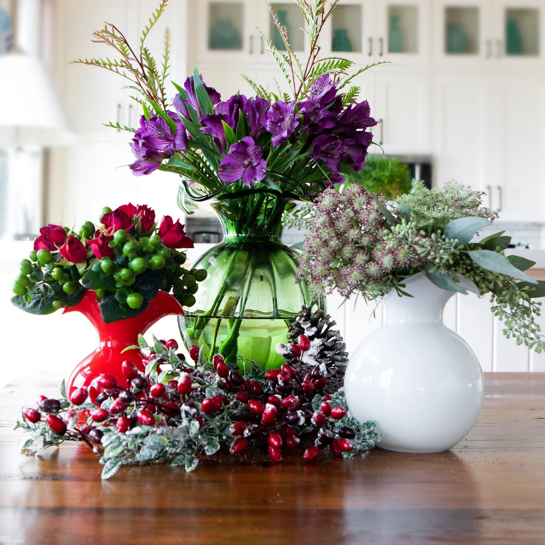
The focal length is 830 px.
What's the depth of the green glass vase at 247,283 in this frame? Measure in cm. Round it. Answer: The camera is 96cm from the green glass vase at 247,283.
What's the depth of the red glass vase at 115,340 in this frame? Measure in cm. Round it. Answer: The camera is 91cm from the red glass vase at 115,340.
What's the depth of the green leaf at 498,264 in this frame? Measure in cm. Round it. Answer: The camera is 74cm from the green leaf at 498,264.
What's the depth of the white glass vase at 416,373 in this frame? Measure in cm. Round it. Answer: The camera is 78cm from the white glass vase at 416,373.
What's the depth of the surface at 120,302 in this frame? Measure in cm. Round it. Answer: The camera is 86cm from the surface at 120,302.
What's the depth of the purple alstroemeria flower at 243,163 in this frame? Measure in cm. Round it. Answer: The camera is 90cm from the purple alstroemeria flower at 243,163.
